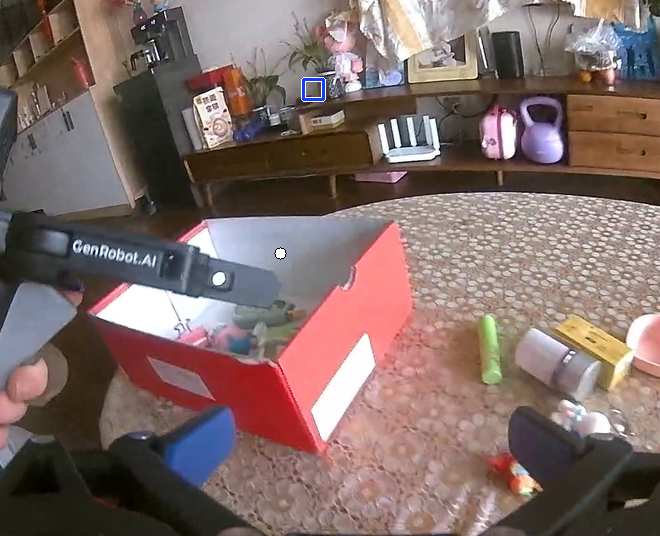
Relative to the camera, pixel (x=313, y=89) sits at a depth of 224 cm.
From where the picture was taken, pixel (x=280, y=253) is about 54 cm away.
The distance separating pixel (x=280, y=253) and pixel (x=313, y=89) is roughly 193 cm.
